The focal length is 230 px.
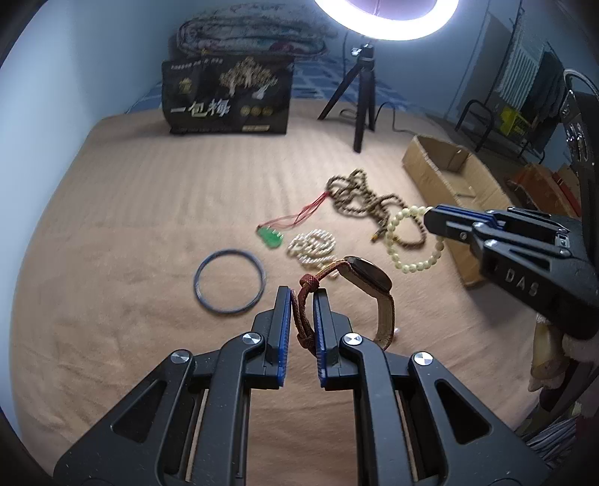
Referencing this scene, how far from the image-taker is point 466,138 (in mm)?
1480

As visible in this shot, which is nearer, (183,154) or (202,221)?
(202,221)

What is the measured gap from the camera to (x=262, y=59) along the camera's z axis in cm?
28.4

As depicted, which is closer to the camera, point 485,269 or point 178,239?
point 485,269

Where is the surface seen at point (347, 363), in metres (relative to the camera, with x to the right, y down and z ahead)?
(0.016, 0.045, 0.070)

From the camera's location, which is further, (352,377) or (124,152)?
(124,152)

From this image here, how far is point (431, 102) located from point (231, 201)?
2.131 meters

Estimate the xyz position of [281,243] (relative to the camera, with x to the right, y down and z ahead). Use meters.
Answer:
(-0.020, 0.008, 0.248)

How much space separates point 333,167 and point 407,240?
15.9 cm

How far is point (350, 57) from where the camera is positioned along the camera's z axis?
1235mm

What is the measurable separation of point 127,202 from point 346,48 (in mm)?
1655

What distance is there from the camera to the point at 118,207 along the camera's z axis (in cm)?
24.4

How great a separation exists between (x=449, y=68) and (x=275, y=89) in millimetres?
1998

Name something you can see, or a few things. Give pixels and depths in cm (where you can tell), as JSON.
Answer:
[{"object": "pearl strand", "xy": [313, 247]}, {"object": "tan blanket", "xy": [112, 262], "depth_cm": 20.0}, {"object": "tripod", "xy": [362, 104], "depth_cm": 35.0}, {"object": "blue bangle", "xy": [229, 281]}, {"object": "wristwatch", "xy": [369, 279], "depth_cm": 11.8}, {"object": "green pendant", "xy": [270, 236], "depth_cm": 25.1}]

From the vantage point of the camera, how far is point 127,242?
0.218 m

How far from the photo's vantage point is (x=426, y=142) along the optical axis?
347 millimetres

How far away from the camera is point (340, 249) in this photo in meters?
0.253

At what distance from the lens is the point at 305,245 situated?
0.245m
